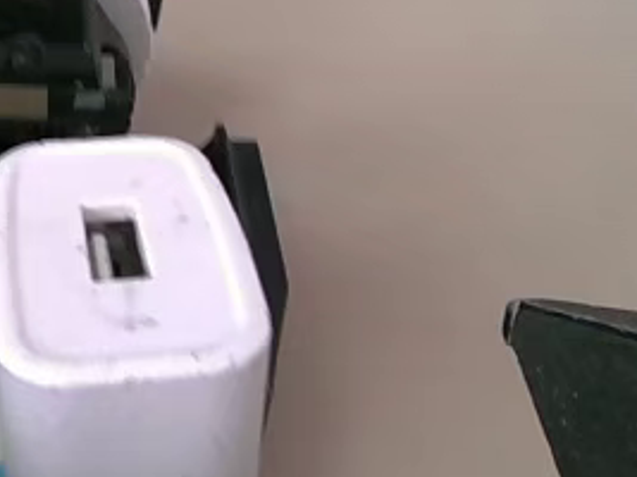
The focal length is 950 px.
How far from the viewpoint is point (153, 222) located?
4.09 inches

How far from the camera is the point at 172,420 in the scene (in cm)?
8.7

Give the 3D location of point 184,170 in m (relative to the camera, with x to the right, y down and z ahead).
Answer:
(-0.016, -0.008, 0.113)

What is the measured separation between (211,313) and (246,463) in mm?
16

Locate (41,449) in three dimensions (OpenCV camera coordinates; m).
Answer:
(-0.026, 0.020, 0.085)

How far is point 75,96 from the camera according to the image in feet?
0.563

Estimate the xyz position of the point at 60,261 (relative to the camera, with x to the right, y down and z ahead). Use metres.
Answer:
(-0.027, 0.002, 0.096)

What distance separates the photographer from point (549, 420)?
10.1cm

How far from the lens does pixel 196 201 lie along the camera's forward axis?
10.8 cm

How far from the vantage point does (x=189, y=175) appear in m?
0.112

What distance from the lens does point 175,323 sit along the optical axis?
0.296 ft

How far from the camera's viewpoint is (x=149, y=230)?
103 mm

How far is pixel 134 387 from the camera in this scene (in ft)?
0.277
